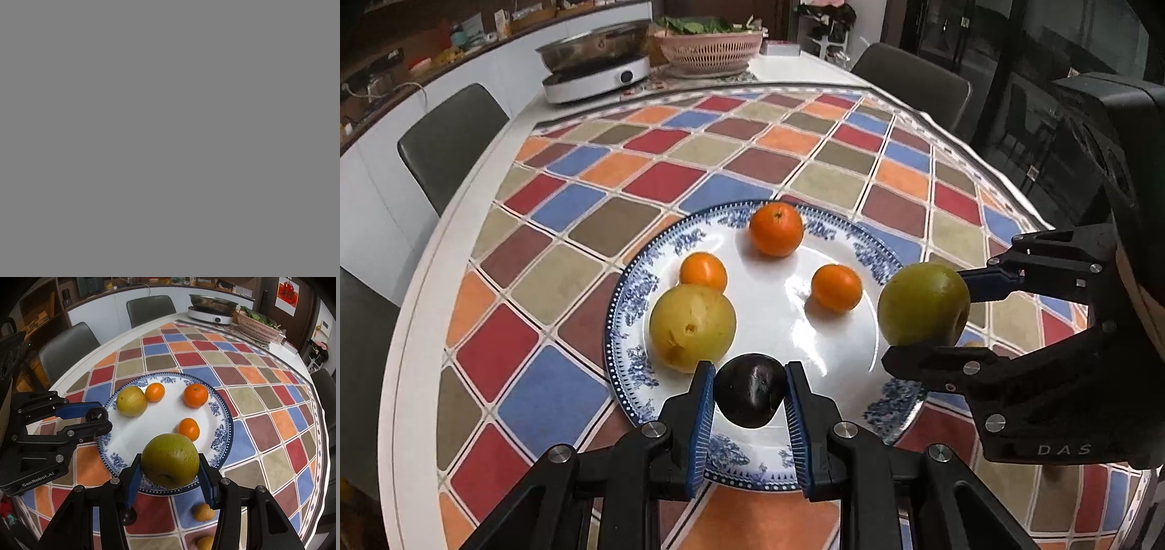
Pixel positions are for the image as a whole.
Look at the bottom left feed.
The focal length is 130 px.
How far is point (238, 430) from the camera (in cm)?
19.7
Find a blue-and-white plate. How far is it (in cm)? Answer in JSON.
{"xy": [222, 428], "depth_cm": 18.6}
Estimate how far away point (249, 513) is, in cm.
5.5
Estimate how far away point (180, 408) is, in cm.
21.7
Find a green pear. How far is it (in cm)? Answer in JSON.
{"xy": [170, 464], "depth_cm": 8.9}
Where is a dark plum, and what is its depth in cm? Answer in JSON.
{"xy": [97, 414], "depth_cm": 12.6}
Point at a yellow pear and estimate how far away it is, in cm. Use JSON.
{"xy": [131, 401], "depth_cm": 17.8}
